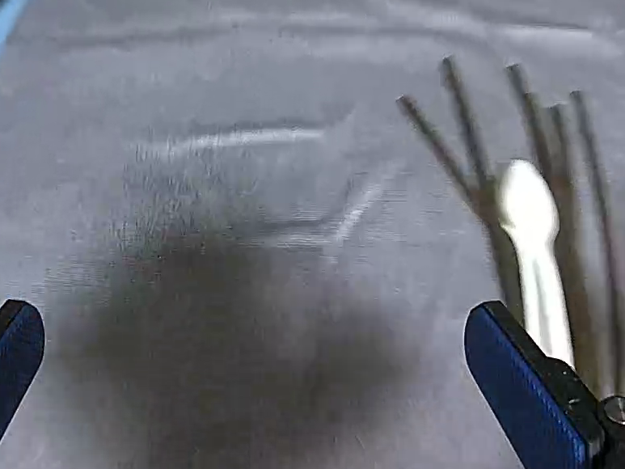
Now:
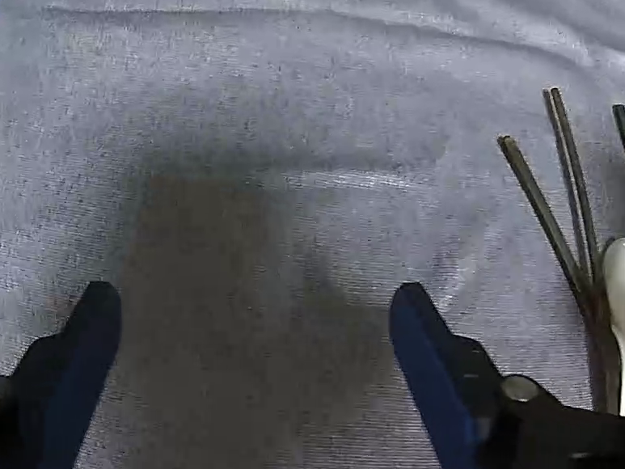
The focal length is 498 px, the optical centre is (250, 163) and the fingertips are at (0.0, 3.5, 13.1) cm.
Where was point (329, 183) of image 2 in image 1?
[261, 141]
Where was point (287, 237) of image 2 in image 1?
[229, 180]
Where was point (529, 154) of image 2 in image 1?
[428, 107]
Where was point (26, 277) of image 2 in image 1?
[41, 225]
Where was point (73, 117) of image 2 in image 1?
[71, 112]
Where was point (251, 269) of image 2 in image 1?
[203, 203]
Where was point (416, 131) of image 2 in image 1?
[331, 99]
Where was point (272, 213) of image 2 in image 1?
[219, 164]
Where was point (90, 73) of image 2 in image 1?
[83, 82]
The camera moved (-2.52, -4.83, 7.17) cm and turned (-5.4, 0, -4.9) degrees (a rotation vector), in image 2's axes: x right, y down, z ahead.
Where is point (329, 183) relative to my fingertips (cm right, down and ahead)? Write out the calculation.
Match in image 1: (261, 141)
Lens distortion: small
With the camera's turn undone = (261, 141) rotated by (5.4, 0, 4.9) degrees = (265, 95)
Disparity in y = 95 - 183 = -88 px
Pixels from centre = 95 - 163 = -68 px
Depth = (focal length × move down - pixels from centre × move ahead) / disparity = (498 × (-4.83) - (-68) × 7.17) / (-88) = (-2405.34 - (-487.56)) / (-88) = -1917.78 / (-88) = 21.8 cm
Right of the camera = (x - centre x) × depth / focal length = (329 - 250) × 21.8 / 498 = 3.5 cm
Down from the camera = (y - centre y) × depth / focal length = (183 - 163) × 21.8 / 498 = 0.9 cm
From the fingertips = (right, down, depth) - fingertips = (3.5, 0.9, 21.8) - (0.0, 3.5, 13.1) = (3.5, -2.6, 8.7) cm
Between the fingers? no
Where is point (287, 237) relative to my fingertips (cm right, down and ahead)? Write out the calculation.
Match in image 1: (229, 180)
Lens distortion: small
With the camera's turn undone = (229, 180) rotated by (5.4, 0, 4.9) degrees = (230, 131)
Disparity in y = 131 - 237 = -106 px
Pixels from centre = 131 - 163 = -32 px
Depth = (focal length × move down - pixels from centre × move ahead) / disparity = (498 × (-4.83) - (-32) × 7.17) / (-106) = (-2405.34 - (-229.44)) / (-106) = -2175.9 / (-106) = 20.5 cm
Right of the camera = (x - centre x) × depth / focal length = (287 - 250) × 20.5 / 498 = 1.5 cm
Down from the camera = (y - centre y) × depth / focal length = (237 - 163) × 20.5 / 498 = 3.0 cm
From the fingertips = (right, down, depth) - fingertips = (1.5, 3.0, 20.5) - (0.0, 3.5, 13.1) = (1.5, -0.5, 7.4) cm
Between the fingers? no
